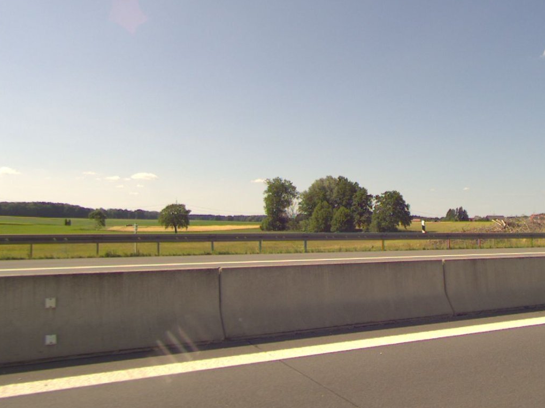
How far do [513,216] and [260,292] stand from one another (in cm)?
5105

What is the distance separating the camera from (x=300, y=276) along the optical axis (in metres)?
6.68

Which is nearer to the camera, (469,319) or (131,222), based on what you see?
(469,319)

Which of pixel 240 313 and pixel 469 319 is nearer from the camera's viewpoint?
pixel 240 313

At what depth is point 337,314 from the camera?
6735mm

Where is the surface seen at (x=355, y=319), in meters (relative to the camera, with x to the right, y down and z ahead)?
(1.09, 1.45, 6.77)

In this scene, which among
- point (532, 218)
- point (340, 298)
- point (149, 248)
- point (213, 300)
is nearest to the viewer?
point (213, 300)

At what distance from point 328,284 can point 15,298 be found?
3552mm

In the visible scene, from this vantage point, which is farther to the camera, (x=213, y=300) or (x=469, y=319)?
(x=469, y=319)

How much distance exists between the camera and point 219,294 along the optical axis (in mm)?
6235

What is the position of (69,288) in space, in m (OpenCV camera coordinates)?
(-2.04, 0.83, 5.55)

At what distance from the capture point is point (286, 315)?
6.44m

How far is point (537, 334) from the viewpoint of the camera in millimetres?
6170

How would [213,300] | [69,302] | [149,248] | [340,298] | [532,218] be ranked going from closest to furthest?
[69,302], [213,300], [340,298], [149,248], [532,218]

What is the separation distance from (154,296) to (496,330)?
4.19 m

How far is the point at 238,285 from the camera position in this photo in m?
6.34

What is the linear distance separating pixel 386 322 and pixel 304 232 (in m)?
15.0

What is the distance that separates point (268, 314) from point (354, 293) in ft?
4.29

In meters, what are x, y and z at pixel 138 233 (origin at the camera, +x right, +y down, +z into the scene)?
(-4.66, 1.01, 19.07)

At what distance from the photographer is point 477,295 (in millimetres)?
7829

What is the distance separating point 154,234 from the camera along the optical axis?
19.3 m

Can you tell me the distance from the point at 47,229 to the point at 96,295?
13.1m

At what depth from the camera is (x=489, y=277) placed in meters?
8.11
